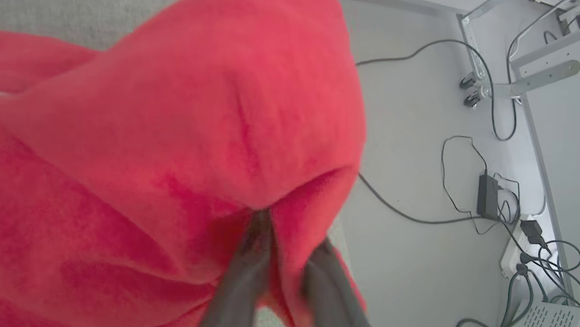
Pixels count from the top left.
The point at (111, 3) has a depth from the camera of 18.8cm.
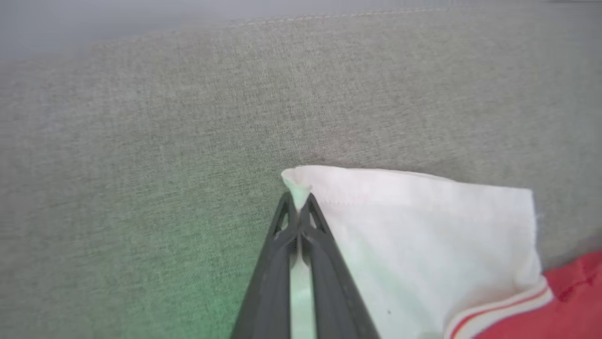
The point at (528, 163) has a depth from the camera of 15.6cm.
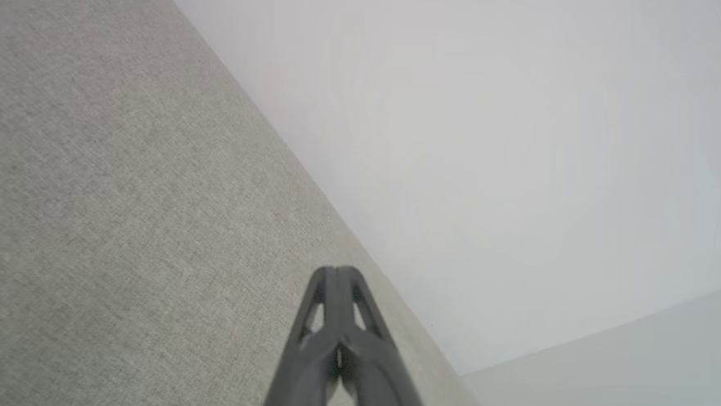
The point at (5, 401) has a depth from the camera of 11.4cm.
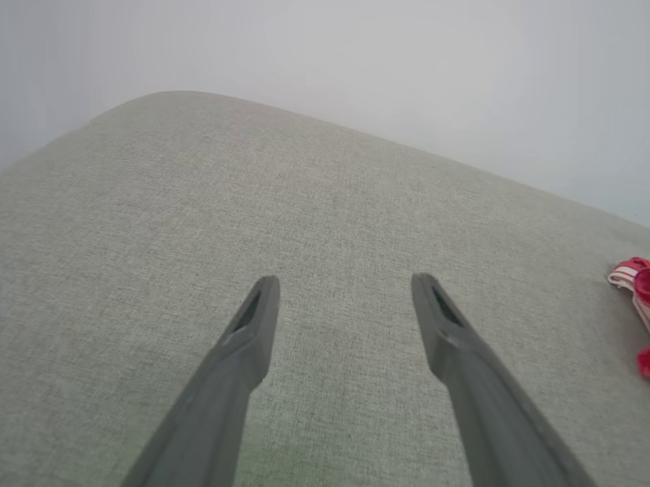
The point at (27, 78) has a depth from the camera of 49.9cm.
